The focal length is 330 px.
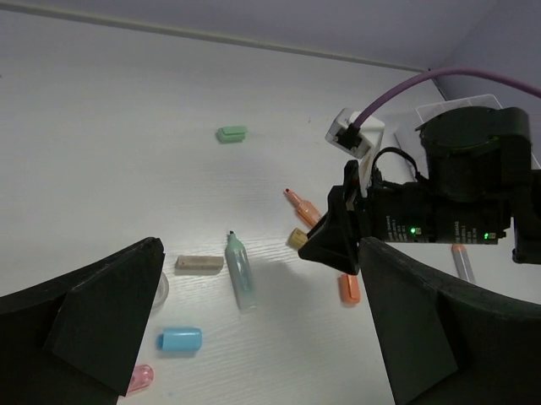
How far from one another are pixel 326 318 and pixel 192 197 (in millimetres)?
238

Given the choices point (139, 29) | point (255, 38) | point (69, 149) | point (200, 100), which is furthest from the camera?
point (255, 38)

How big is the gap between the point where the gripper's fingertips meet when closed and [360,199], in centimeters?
18.0

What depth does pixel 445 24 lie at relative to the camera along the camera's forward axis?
2.601 feet

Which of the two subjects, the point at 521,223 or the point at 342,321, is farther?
the point at 342,321

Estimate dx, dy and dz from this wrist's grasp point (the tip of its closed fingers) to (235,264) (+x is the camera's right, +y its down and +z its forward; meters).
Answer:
(-0.040, 0.055, 0.259)

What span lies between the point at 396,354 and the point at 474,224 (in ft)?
0.713

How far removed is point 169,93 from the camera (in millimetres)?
517

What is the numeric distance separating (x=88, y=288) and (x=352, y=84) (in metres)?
0.731

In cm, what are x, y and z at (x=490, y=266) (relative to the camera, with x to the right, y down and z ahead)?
(39.7, 10.8, 59.6)

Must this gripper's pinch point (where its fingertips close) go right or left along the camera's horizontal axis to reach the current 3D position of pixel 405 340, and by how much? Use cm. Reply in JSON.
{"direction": "right", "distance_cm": 4.6}

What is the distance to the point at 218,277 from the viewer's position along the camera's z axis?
40.2cm

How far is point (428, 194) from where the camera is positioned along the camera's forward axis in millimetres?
288

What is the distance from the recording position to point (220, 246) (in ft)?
1.385

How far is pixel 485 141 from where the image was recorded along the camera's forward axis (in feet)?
0.750

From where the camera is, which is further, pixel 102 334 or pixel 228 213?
pixel 228 213

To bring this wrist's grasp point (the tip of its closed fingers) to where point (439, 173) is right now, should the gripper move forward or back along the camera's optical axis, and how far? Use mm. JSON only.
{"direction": "forward", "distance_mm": 108}

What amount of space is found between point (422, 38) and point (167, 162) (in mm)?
726

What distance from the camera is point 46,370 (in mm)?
75

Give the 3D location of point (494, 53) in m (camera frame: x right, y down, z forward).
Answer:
(0.536, -0.373, 0.792)

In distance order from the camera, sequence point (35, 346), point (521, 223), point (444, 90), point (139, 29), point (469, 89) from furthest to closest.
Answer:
point (444, 90)
point (469, 89)
point (139, 29)
point (521, 223)
point (35, 346)

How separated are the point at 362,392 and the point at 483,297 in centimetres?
38.2

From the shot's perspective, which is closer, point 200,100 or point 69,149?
point 69,149

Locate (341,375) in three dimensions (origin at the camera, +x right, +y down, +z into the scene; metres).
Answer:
(0.083, 0.204, 0.398)

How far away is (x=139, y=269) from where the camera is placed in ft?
0.414

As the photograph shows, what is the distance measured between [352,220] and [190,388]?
23.6cm

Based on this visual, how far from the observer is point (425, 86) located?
84.2 centimetres
